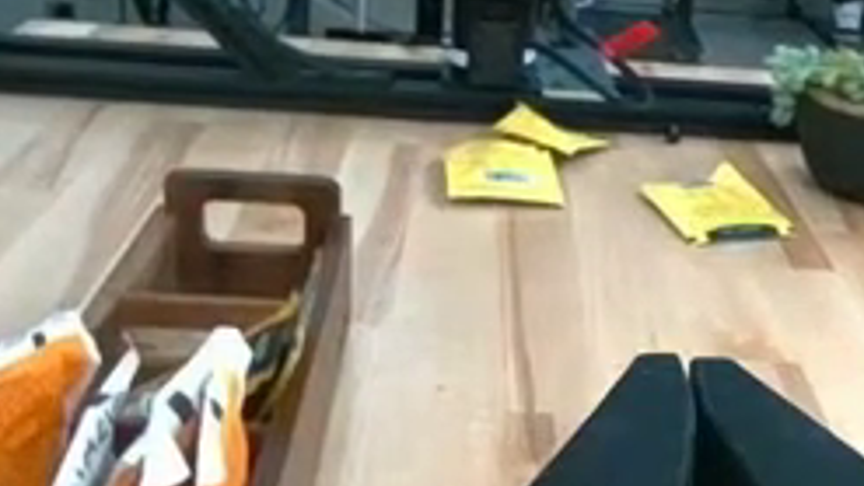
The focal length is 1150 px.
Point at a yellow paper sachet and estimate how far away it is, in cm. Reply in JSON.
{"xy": [491, 166], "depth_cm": 66.2}
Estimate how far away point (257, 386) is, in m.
0.343
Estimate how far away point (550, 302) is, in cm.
52.7
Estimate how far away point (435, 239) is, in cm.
57.9
